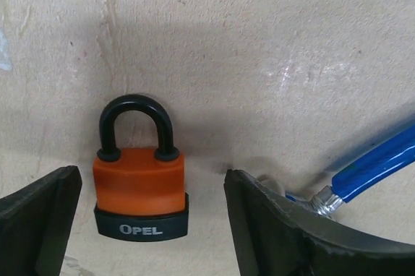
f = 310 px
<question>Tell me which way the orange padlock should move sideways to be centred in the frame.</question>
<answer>Right</answer>
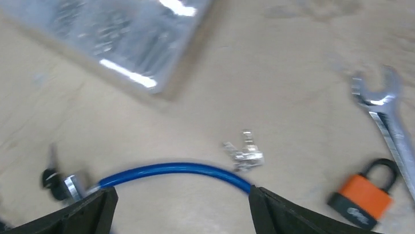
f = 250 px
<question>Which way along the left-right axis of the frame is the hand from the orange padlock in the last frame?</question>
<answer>Left</answer>
